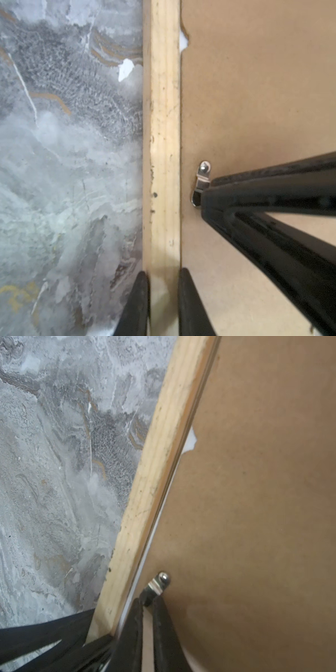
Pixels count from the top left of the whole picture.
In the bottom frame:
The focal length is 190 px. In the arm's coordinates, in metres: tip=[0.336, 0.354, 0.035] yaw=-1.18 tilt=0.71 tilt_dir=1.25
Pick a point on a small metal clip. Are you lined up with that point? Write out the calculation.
Small metal clip: at (157, 583)
Going straight down, the gripper lands at: (152, 602)
Gap right in the picture ~ 0.000 m
Gap up in the picture ~ 0.009 m
Picture right, in the arm's axes = (cos(yaw), sin(yaw)) = (cos(-1.18), sin(-1.18)) = (0.381, -0.925)
Picture up, in the arm's axes = (-sin(yaw), cos(yaw)) = (0.925, 0.381)
Move = gap right * picture right + gap up * picture up = 0.000 * (0.381, -0.925) + 0.009 * (0.925, 0.381) = (0.008, 0.003) m
New position = tip + move = (0.336, 0.354) + (0.008, 0.003) = (0.344, 0.357) m
Distance to move = sqrt(0.008**2 + 0.003**2) = 0.009 m
Lined up (within 0.02 m)? 0.009 < 0.02, so yes
